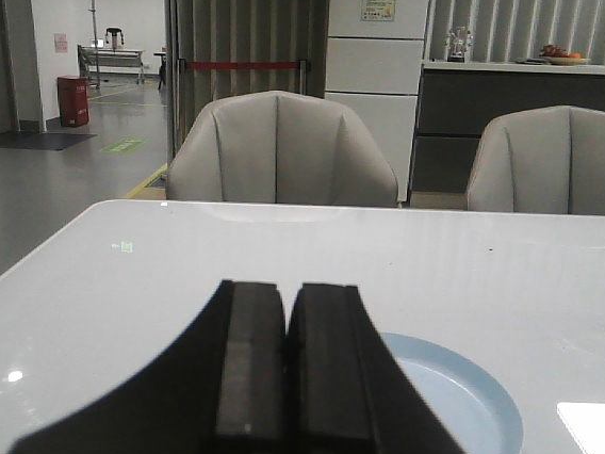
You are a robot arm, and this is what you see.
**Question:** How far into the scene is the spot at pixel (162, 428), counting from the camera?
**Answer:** 6.9 cm

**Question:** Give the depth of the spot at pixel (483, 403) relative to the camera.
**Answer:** 43.1 cm

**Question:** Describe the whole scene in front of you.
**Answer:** My dark gripper fingers are over a white tabletop, with a pale blue round item partly hidden behind them. Two light grey padded chairs stand at the far side of the table. Further back there are curtains, white cabinet panels, a dark counter with a few things on it, and an open floor area to the left.

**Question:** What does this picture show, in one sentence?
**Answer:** It shows a white table with a pale blue round item on it, seen past a dark gripper, with grey chairs and a room behind.

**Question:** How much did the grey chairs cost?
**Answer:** I can't tell the chairs' price from a photo.

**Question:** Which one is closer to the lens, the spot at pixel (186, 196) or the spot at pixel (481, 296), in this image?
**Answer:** the spot at pixel (481, 296)

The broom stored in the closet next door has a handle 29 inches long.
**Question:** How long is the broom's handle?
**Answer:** The broom's handle is 29 inches long.

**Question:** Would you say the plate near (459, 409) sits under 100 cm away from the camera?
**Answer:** yes

